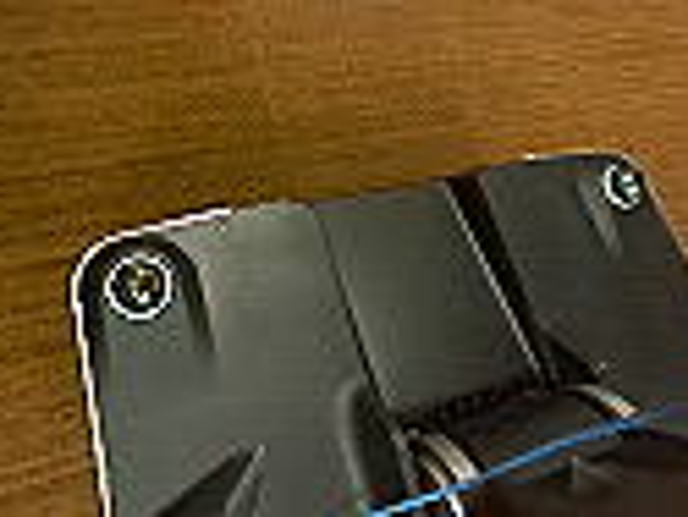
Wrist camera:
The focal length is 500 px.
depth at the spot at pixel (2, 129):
673 mm
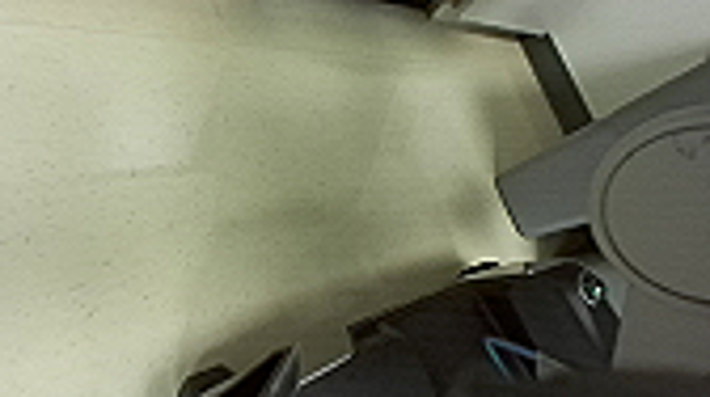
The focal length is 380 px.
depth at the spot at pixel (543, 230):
1062 mm
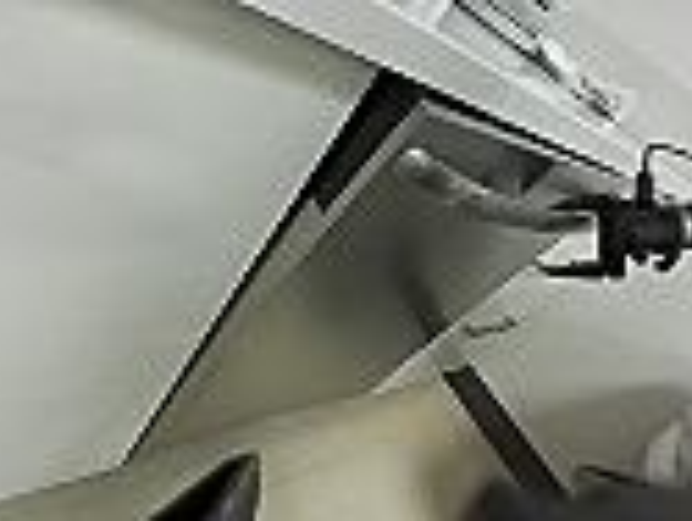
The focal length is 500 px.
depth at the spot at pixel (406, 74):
409 mm
